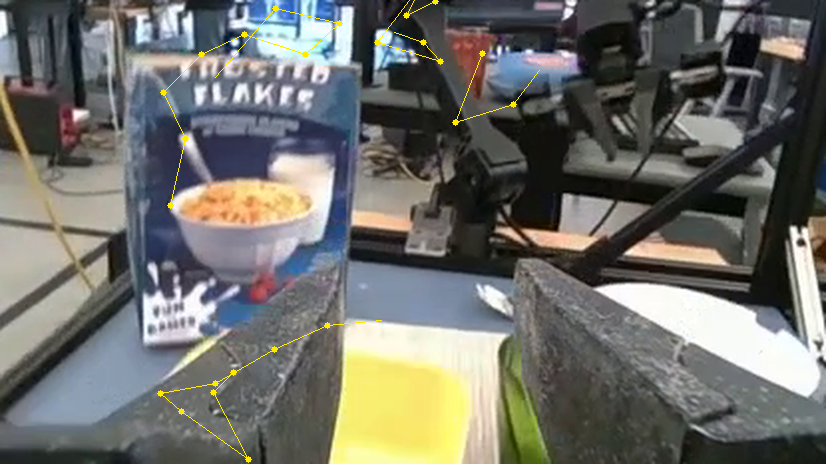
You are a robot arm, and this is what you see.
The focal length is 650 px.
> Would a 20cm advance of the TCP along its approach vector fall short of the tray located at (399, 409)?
Yes.
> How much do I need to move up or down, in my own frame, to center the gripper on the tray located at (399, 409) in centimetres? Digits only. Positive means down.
27.1
